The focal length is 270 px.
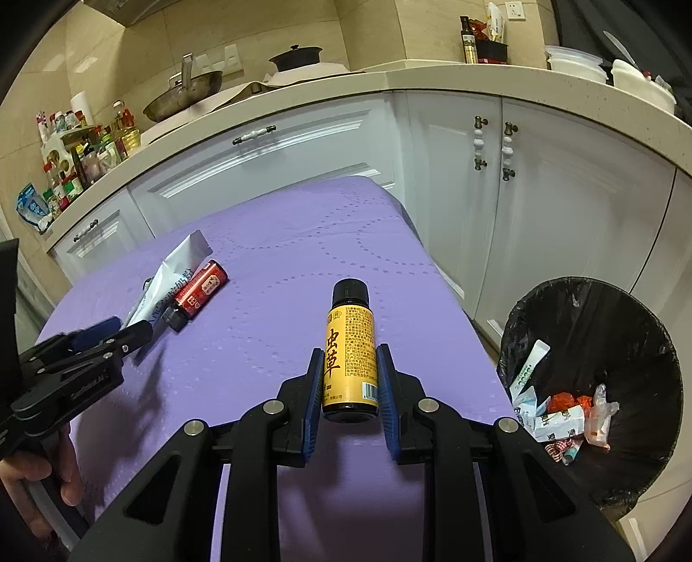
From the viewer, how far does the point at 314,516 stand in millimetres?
89

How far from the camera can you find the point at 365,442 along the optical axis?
114 mm

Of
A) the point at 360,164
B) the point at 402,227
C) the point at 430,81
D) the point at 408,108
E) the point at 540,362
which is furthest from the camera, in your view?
the point at 360,164

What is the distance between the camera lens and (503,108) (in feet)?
1.11

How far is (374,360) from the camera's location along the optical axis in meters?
0.11

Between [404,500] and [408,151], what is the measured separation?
2.756 ft

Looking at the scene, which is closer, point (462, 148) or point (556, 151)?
point (556, 151)

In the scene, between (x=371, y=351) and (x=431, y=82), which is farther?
(x=431, y=82)

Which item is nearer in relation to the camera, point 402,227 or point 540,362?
point 402,227

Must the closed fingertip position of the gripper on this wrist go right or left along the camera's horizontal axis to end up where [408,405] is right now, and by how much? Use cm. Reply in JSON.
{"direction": "right", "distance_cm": 1.8}

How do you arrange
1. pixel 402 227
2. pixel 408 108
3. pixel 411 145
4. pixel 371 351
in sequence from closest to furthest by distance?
pixel 371 351, pixel 402 227, pixel 408 108, pixel 411 145

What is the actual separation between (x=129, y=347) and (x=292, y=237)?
0.19m

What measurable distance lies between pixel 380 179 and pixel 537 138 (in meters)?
0.55

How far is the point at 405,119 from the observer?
0.65 m

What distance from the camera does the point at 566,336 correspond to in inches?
10.13

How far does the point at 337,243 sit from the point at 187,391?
0.581 feet

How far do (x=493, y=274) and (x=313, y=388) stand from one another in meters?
0.64

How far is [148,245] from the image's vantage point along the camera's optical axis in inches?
14.51

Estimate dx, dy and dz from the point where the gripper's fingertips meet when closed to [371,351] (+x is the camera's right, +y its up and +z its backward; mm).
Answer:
(8, 10, 16)

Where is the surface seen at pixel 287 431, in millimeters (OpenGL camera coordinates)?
(-19, -42, -70)

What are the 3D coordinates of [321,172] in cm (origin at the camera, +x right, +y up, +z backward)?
(-8.4, 34.6, -71.9)

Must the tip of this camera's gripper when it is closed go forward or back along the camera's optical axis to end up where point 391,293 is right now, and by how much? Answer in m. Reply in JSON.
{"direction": "forward", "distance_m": 0.054}

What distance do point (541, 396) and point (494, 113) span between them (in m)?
0.49

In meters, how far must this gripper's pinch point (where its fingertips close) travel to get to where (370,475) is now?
0.06

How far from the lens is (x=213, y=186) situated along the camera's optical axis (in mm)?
619

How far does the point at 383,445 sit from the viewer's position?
111mm

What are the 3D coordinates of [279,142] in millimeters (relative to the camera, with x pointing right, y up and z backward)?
(-191, 402, -622)
